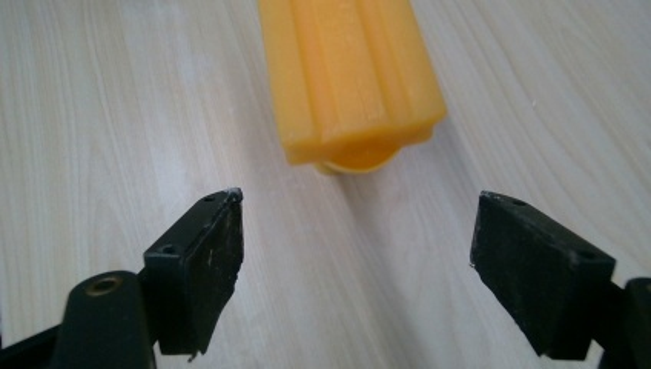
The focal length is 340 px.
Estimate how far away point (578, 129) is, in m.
0.228
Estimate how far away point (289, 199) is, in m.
0.218
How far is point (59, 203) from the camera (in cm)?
22.2
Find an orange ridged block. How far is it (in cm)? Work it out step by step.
Location: (360, 103)
Edge pixels: (273, 92), (432, 68)
Size in pixels = √((432 − 273)² + (92 − 68)²) = 161 px
Physical size ≈ 7.0 cm
Depth = focal length × physical size / size in pixels = 340 × 7.0 / 161 = 14.8 cm
